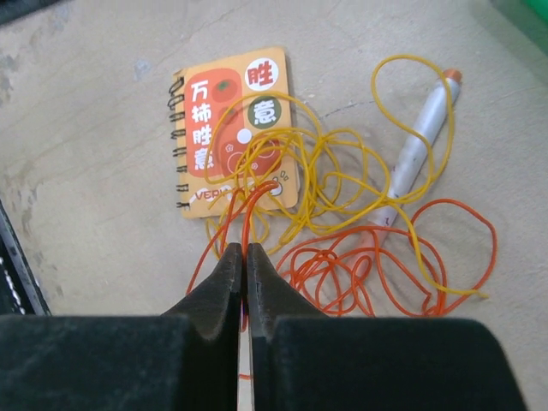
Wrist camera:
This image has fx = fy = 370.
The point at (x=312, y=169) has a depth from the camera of 22.6 cm.
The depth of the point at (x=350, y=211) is 22.0 cm.
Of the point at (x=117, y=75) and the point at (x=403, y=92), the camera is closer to the point at (x=403, y=92).
